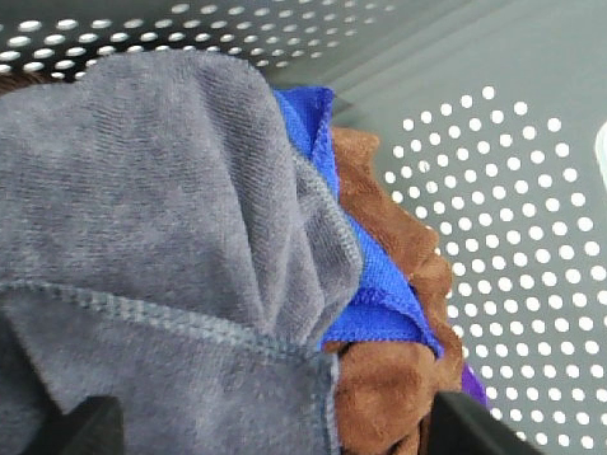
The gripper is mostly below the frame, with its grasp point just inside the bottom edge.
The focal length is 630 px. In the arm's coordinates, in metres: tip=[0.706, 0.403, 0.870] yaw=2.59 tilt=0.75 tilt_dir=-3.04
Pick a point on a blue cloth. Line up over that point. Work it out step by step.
Blue cloth: at (384, 312)
Spot straight below the gripper: (180, 414)
Gap right in the picture ≈ 0.098 m
Gap up in the picture ≈ 0.026 m
Picture right, in the arm's axes = (cos(yaw), sin(yaw)) = (cos(2.59), sin(2.59)) = (-0.852, 0.524)
Picture up, in the arm's axes = (-sin(yaw), cos(yaw)) = (-0.524, -0.852)
Move = gap right × picture right + gap up × picture up = 0.098 × (-0.852, 0.524) + 0.026 × (-0.524, -0.852) = (-0.097, 0.029) m
Target = tip + move = (0.706, 0.403) + (-0.097, 0.029) = (0.609, 0.432) m
Length of the move = √((-0.097)² + 0.029²) = 0.101 m
Lined up before the move (within 0.02 m)? 0.101 ≥ 0.02, so no
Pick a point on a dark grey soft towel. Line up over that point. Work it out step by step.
Dark grey soft towel: at (146, 184)
Spot straight below the gripper: (180, 414)
Gap right in the picture ≈ 0.002 m
Gap up in the picture ≈ 0.060 m
Picture right, in the arm's axes = (cos(yaw), sin(yaw)) = (cos(2.59), sin(2.59)) = (-0.852, 0.524)
Picture up, in the arm's axes = (-sin(yaw), cos(yaw)) = (-0.524, -0.852)
Move = gap right × picture right + gap up × picture up = 0.002 × (-0.852, 0.524) + 0.060 × (-0.524, -0.852) = (-0.033, -0.050) m
Target = tip + move = (0.706, 0.403) + (-0.033, -0.050) = (0.673, 0.353) m
Length of the move = √((-0.033)² + (-0.050)²) = 0.060 m
Lined up before the move (within 0.02 m)? 0.060 ≥ 0.02, so no
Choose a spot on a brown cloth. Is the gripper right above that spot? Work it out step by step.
Brown cloth: at (391, 381)
Spot straight below the gripper: (180, 414)
Gap right in the picture ≈ 0.103 m
Gap up in the picture ≈ 0.000 m
Picture right, in the arm's axes = (cos(yaw), sin(yaw)) = (cos(2.59), sin(2.59)) = (-0.852, 0.524)
Picture up, in the arm's axes = (-sin(yaw), cos(yaw)) = (-0.524, -0.852)
Move = gap right × picture right + gap up × picture up = 0.103 × (-0.852, 0.524) + 0.000 × (-0.524, -0.852) = (-0.088, 0.054) m
Target = tip + move = (0.706, 0.403) + (-0.088, 0.054) = (0.618, 0.457) m
Length of the move = √((-0.088)² + 0.054²) = 0.103 m
Lined up (within 0.02 m)? 0.103 ≥ 0.02, so no
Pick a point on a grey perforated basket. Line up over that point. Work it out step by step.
Grey perforated basket: at (489, 95)
Spot straight below the gripper: (180, 414)
Gap right in the picture ≈ 0.150 m
Gap up in the picture ≈ 0.116 m
Picture right, in the arm's axes = (cos(yaw), sin(yaw)) = (cos(2.59), sin(2.59)) = (-0.852, 0.524)
Picture up, in the arm's axes = (-sin(yaw), cos(yaw)) = (-0.524, -0.852)
Move = gap right × picture right + gap up × picture up = 0.150 × (-0.852, 0.524) + 0.116 × (-0.524, -0.852) = (-0.189, -0.020) m
Target = tip + move = (0.706, 0.403) + (-0.189, -0.020) = (0.517, 0.383) m
Length of the move = √((-0.189)² + (-0.020)²) = 0.190 m
Lined up before the move (within 0.02 m)? 0.190 ≥ 0.02, so no
